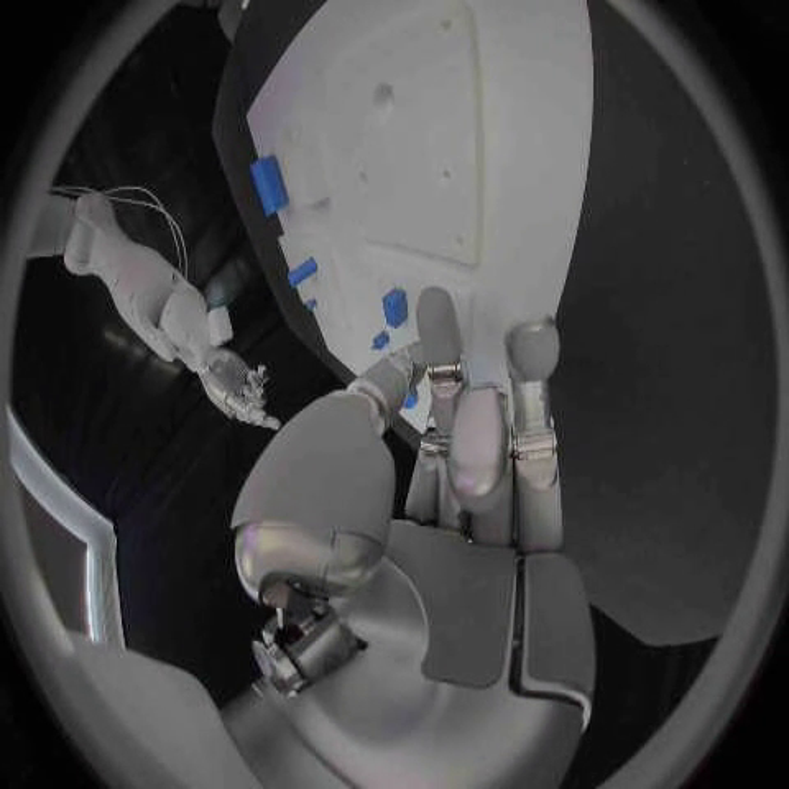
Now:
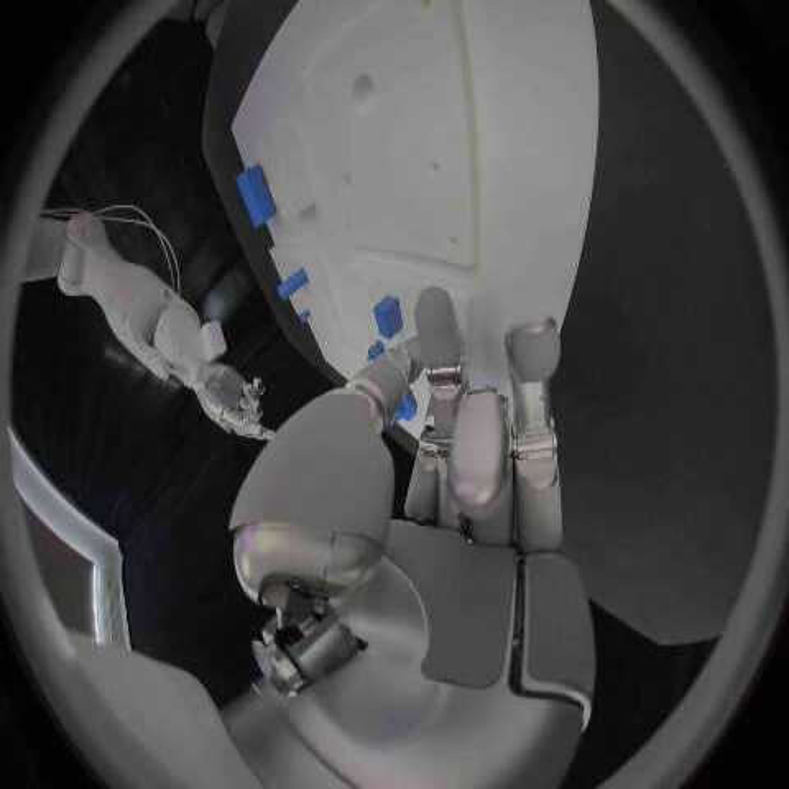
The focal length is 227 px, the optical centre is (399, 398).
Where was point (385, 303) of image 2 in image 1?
[393, 294]
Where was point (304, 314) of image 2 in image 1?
[311, 303]
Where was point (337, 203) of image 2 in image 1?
[351, 198]
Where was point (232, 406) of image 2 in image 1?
[236, 392]
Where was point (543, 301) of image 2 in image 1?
[541, 300]
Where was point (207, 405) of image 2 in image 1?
[211, 389]
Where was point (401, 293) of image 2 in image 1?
[409, 286]
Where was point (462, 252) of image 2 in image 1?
[467, 252]
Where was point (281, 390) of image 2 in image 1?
[281, 374]
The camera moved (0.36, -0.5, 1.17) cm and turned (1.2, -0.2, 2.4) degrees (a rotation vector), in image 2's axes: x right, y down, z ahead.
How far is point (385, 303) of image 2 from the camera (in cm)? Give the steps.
Match in image 1: (393, 294)
Lens distortion: too large to triangulate
Depth ≈ 16.1 cm
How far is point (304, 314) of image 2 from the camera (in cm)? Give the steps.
Match in image 1: (311, 303)
Lens distortion: too large to triangulate
Depth ≈ 30.5 cm
